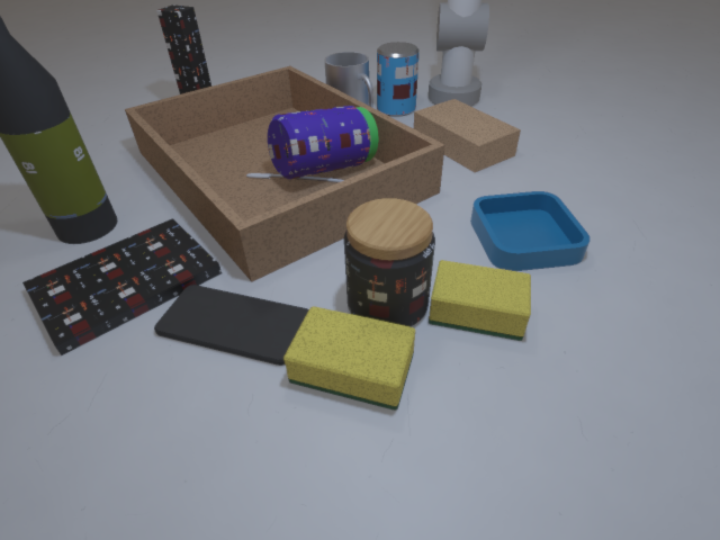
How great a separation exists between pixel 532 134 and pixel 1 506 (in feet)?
2.728

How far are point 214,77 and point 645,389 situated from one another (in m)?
1.000

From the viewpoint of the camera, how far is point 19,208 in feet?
2.201

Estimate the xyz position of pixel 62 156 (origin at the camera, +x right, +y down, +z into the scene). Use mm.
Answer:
(-339, -129, 539)

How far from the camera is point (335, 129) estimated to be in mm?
648

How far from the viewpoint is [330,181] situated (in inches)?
27.48

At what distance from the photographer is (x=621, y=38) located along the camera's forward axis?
3.875ft

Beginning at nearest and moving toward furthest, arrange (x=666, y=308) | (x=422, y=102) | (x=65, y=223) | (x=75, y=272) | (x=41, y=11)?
(x=666, y=308)
(x=75, y=272)
(x=65, y=223)
(x=422, y=102)
(x=41, y=11)

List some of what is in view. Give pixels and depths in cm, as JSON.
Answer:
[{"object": "phone", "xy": [232, 323], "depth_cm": 48.8}, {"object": "sponge", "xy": [351, 357], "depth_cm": 41.6}, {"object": "tray", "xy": [528, 231], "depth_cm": 60.1}, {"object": "book", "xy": [118, 284], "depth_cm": 52.6}]

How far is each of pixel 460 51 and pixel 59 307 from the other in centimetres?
73.7

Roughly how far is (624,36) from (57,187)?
4.275ft

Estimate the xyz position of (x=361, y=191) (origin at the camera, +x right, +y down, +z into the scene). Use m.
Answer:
(0.002, -0.095, 0.577)

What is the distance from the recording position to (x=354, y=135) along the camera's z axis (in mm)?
665

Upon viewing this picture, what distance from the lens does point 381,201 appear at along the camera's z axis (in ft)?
1.526

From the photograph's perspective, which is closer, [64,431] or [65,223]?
[64,431]

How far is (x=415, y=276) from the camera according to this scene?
1.433ft

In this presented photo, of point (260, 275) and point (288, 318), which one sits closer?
point (288, 318)

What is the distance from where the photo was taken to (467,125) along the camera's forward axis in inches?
28.94
